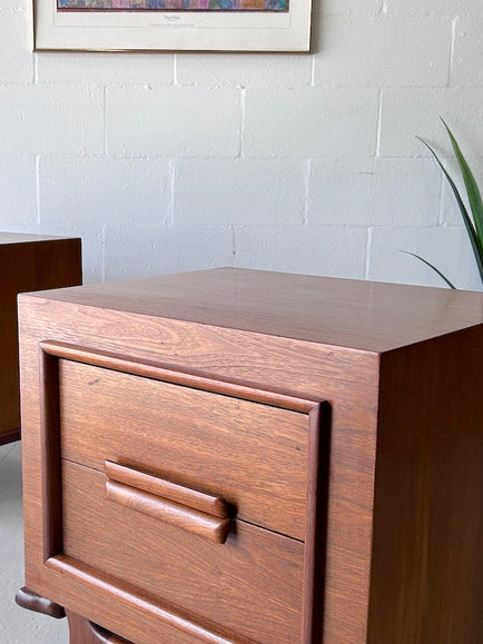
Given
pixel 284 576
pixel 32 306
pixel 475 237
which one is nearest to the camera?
pixel 284 576

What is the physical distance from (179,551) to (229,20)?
74.4 inches

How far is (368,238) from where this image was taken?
8.73 ft

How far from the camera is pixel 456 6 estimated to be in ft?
8.47

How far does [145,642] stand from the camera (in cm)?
105

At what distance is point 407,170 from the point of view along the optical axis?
8.67 ft

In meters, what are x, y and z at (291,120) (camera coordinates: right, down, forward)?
(0.14, -0.60, 2.59)

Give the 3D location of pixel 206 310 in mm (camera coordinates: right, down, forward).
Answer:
(-42, -13, 1020)

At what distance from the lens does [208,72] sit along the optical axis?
2554 mm

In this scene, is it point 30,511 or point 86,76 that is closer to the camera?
point 30,511

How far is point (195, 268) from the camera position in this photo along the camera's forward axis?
2.69m

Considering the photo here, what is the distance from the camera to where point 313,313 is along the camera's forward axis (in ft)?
3.36

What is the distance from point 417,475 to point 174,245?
1.82 metres

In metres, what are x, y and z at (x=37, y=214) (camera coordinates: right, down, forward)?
(-0.62, -0.33, 2.57)

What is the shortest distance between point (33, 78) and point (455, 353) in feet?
6.44

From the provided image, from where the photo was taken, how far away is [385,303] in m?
1.10

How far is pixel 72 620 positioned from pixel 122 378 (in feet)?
1.24

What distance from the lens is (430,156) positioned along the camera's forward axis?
2.64 metres

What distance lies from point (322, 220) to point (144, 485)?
175 centimetres

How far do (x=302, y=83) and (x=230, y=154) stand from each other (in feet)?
0.95

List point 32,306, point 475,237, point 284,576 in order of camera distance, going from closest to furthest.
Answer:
point 284,576
point 32,306
point 475,237

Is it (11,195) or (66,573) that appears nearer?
(66,573)

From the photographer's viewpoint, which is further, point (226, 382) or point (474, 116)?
point (474, 116)
